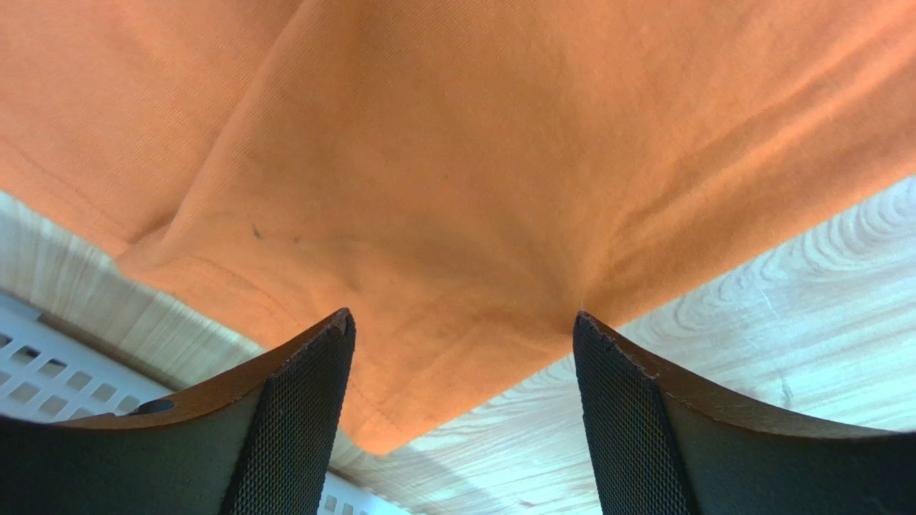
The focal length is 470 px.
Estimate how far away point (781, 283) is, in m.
0.141
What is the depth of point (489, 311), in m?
0.156
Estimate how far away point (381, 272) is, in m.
0.154
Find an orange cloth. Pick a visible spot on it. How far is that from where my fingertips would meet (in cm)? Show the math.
Where the fingertips would meet: pixel (462, 321), depth ≈ 14.9 cm
Orange cloth: pixel (472, 167), depth ≈ 12.6 cm
Forward = object depth − fingertip depth = 12.6 − 14.9 = -2.3 cm
Right of the fingertips ≈ 0.3 cm
Down from the fingertips ≈ -4.5 cm
Straight-line distance = √(forward² + right² + down²) = √((-2.3)² + 0.3² + (-4.5)²) = 5.1 cm
